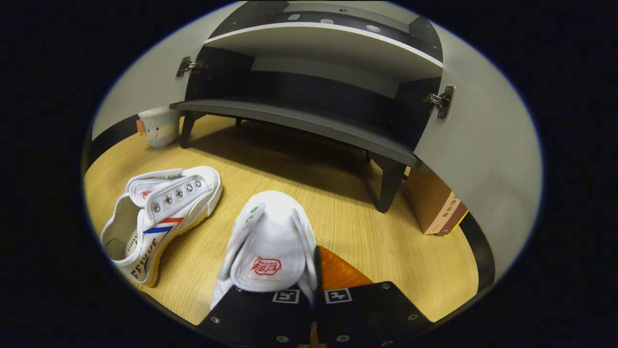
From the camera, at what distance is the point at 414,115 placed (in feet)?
0.785

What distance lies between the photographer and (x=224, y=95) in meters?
0.320

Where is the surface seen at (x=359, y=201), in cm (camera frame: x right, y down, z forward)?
(8.7, 4.8, 25.8)

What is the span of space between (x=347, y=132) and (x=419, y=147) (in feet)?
0.351

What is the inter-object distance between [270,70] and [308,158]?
359 millimetres

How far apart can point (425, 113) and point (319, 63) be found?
34.2 centimetres

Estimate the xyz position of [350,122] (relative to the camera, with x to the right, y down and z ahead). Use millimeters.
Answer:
(82, -126, 285)

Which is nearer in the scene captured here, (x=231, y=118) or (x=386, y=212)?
(x=386, y=212)

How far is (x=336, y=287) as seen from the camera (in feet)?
0.244

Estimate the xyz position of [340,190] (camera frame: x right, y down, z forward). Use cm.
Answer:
(5.5, 2.6, 27.4)

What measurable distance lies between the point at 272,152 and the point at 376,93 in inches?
13.95

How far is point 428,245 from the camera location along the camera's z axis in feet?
0.615

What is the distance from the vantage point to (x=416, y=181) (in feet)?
0.941

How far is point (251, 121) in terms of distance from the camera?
0.518m

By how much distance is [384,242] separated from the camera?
18.5cm

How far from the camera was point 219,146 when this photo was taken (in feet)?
0.995

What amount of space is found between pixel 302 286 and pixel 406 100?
433 mm

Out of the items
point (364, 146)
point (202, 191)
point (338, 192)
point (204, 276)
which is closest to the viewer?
point (204, 276)

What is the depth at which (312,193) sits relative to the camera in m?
0.247

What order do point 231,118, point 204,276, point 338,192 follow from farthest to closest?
1. point 231,118
2. point 338,192
3. point 204,276

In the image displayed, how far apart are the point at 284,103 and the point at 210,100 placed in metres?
0.174

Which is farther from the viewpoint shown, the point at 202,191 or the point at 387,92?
the point at 387,92

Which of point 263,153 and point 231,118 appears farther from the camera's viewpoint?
point 231,118
